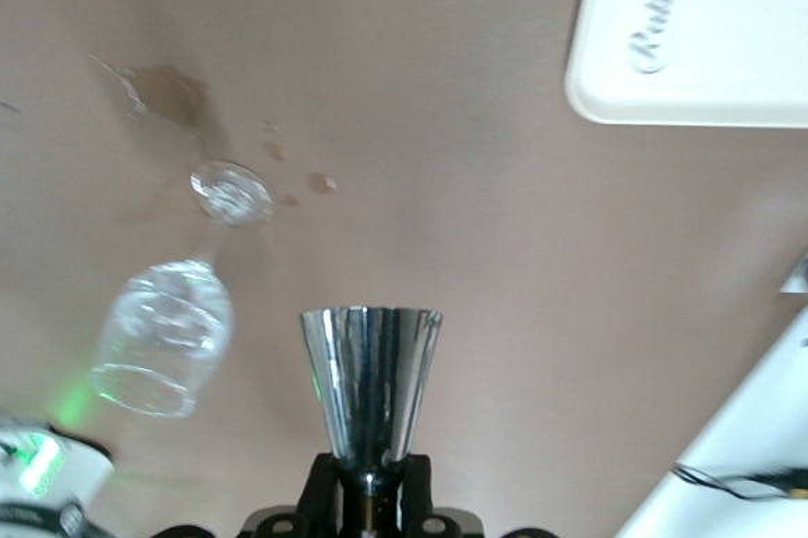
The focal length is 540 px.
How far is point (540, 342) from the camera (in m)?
0.582
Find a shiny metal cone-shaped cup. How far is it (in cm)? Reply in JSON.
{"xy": [370, 353], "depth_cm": 13.4}
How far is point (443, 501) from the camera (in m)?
0.968
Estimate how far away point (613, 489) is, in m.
0.868
